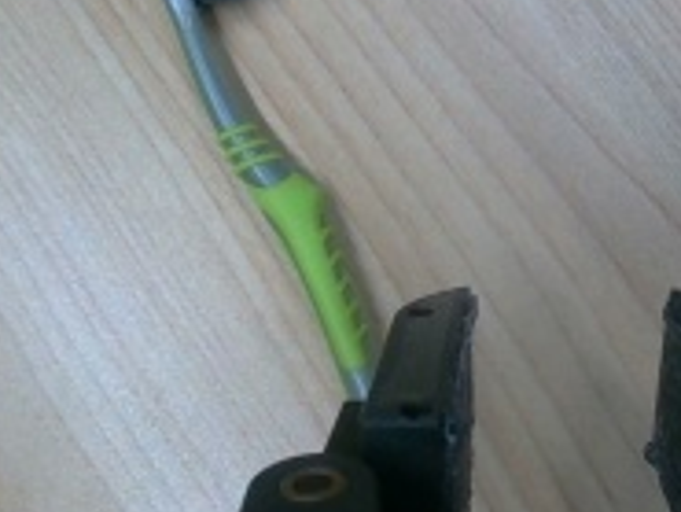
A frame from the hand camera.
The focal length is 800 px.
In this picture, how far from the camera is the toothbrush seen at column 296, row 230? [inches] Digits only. 5.8
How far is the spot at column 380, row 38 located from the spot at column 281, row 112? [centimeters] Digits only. 2.5
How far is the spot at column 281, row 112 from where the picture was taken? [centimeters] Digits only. 16.4
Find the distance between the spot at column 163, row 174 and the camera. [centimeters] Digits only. 16.5
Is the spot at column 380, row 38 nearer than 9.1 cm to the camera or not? no
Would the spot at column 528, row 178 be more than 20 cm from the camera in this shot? no
